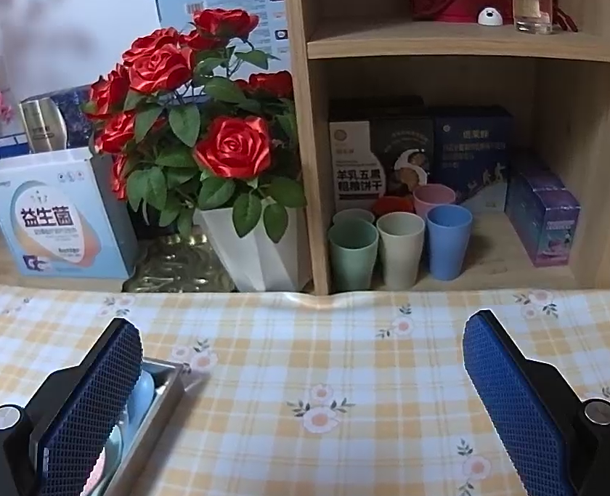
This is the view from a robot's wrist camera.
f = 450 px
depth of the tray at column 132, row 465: 39.2 cm.
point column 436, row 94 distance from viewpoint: 78.2 cm.
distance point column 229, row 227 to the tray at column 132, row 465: 31.8 cm.
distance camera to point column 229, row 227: 57.5 cm.
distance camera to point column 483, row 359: 10.5 cm.
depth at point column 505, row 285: 65.1 cm.
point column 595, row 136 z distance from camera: 54.2 cm.
